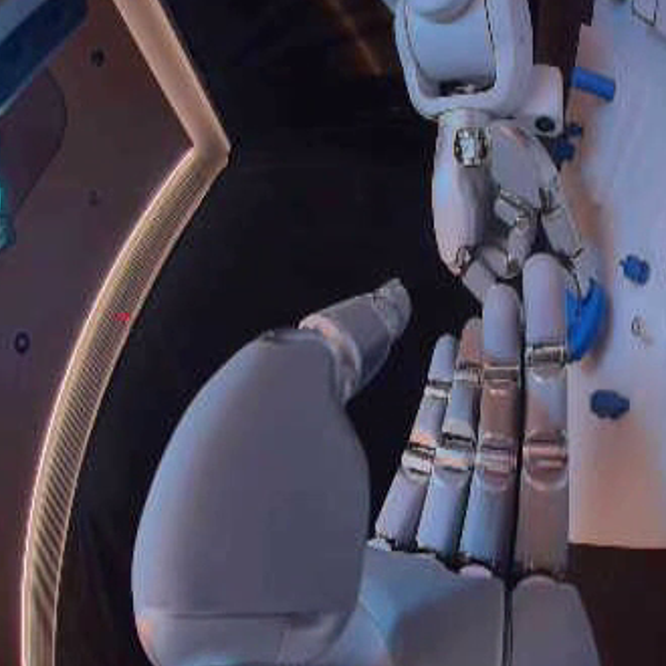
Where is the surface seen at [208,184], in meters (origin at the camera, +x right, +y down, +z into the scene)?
(-0.621, -0.607, 1.257)

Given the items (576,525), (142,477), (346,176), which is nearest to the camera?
(576,525)

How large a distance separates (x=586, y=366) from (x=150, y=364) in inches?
44.91

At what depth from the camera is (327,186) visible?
1016 millimetres

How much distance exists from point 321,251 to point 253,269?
0.244m

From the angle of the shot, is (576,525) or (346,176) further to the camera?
(346,176)

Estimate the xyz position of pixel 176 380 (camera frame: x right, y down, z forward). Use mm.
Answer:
(-521, 108, 826)

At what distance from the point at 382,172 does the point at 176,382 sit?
93.3 centimetres

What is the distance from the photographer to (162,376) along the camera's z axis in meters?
0.848

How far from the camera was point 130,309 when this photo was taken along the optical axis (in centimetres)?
96.7

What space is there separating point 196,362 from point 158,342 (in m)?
0.227

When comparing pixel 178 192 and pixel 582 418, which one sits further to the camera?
pixel 178 192

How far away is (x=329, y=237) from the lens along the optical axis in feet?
2.969

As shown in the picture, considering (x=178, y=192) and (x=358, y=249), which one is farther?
(x=178, y=192)

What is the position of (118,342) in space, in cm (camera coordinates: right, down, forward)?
(-86.5, -0.6, 92.4)

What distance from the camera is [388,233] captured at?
2.778ft

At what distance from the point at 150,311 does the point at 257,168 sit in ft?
2.261

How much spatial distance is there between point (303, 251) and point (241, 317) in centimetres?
26.7

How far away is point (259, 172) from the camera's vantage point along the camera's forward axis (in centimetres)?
118.7

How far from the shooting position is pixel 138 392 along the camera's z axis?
2.786 ft

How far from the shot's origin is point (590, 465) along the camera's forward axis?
145mm

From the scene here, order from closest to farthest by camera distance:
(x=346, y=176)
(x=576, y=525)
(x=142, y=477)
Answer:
1. (x=576, y=525)
2. (x=142, y=477)
3. (x=346, y=176)

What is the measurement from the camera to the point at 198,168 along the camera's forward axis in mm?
1246
